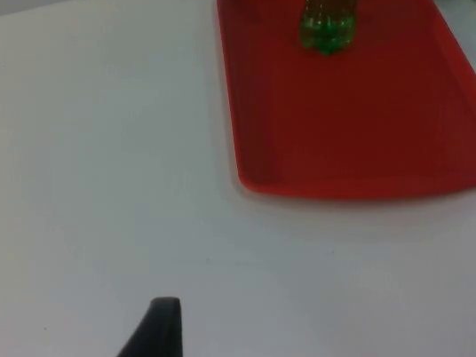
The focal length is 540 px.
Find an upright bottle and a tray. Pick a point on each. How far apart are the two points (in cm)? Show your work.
Upright bottle: pixel (330, 6), depth ≈ 56.9 cm
Tray: pixel (369, 130), depth ≈ 53.6 cm
Offset in the image plane ≈ 13.5 cm
Depth offset = 56.9 − 53.6 = 3.3 cm
Straight-line distance = √(offset in the image plane² + depth offset²) = √(13.5² + 3.3²) = 13.9 cm
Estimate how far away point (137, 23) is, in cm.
68.2
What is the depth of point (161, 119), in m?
0.567
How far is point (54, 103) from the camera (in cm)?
59.2
